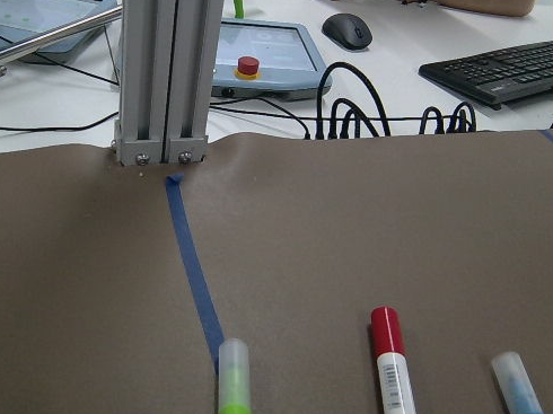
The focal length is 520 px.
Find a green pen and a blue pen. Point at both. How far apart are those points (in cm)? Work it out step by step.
Green pen: at (234, 368), depth: about 26.3 cm
Blue pen: at (521, 403), depth: about 26.7 cm
Gap across the image: about 15.0 cm
Depth gap = 26.7 - 26.3 = 0.4 cm
Total distance = sqrt(gap across the image^2 + depth gap^2) = sqrt(15.0^2 + 0.4^2) = 15.0 cm
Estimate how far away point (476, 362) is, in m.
0.296
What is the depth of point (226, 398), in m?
0.251
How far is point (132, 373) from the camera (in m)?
0.263
